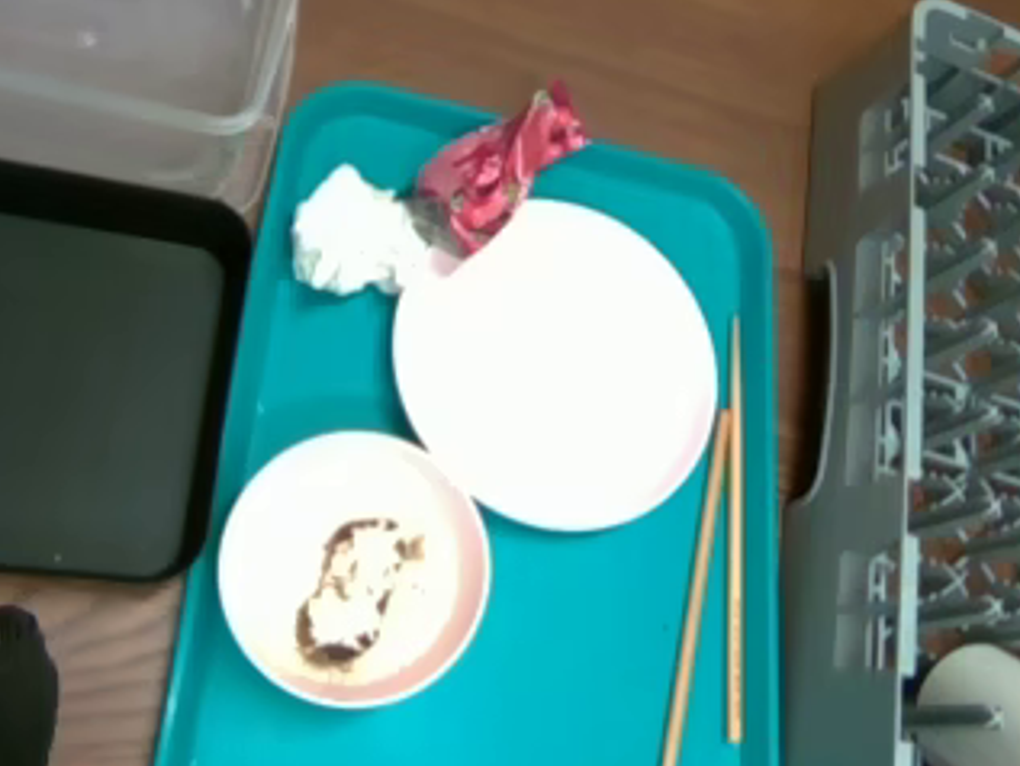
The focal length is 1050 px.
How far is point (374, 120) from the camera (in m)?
0.600
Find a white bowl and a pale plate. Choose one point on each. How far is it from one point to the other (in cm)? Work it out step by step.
White bowl: pixel (355, 474), depth ≈ 49.2 cm
Pale plate: pixel (558, 355), depth ≈ 58.7 cm
Offset in the image plane ≈ 10.8 cm
Depth offset = 58.7 - 49.2 = 9.5 cm
Straight-line distance = √(offset in the image plane² + depth offset²) = √(10.8² + 9.5²) = 14.4 cm
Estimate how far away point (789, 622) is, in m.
0.571
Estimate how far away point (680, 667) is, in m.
0.546
